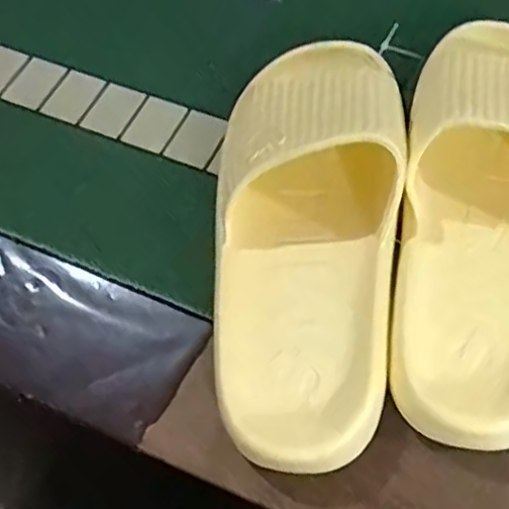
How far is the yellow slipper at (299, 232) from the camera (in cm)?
33.8
